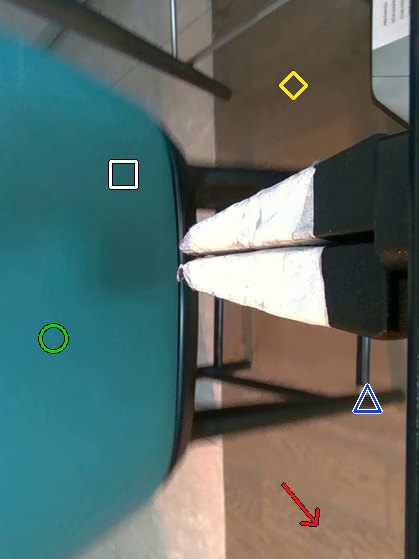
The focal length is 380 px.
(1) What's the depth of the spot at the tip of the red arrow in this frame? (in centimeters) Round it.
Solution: Around 83 cm.
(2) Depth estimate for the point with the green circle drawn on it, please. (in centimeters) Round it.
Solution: Around 21 cm.
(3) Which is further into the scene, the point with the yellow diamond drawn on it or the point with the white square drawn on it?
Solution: The point with the yellow diamond drawn on it.
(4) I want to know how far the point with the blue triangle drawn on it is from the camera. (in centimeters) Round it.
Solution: Around 62 cm.
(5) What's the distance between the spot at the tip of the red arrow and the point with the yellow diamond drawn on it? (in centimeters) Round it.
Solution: Around 100 cm.
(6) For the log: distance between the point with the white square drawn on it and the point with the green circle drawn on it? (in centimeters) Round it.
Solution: Around 11 cm.
